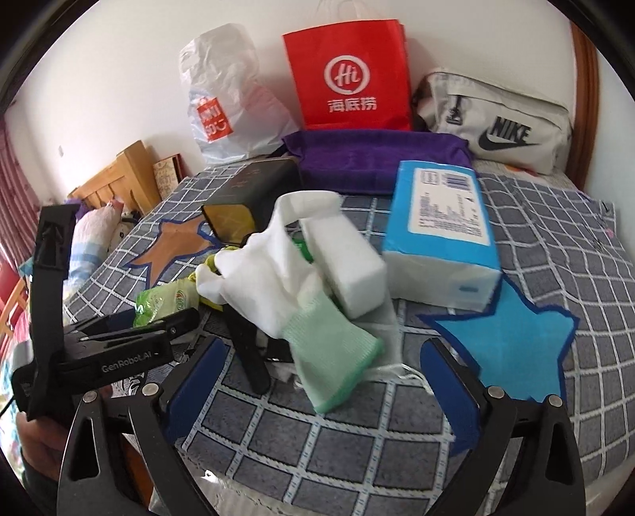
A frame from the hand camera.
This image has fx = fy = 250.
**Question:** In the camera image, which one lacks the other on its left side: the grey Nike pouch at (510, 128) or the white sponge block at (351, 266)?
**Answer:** The white sponge block.

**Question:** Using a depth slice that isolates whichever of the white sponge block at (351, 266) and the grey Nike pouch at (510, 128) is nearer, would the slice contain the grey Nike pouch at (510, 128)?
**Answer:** No.

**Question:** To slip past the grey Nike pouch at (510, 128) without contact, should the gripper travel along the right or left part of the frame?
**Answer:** Left.

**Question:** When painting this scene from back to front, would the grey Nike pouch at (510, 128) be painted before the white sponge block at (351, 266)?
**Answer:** Yes.

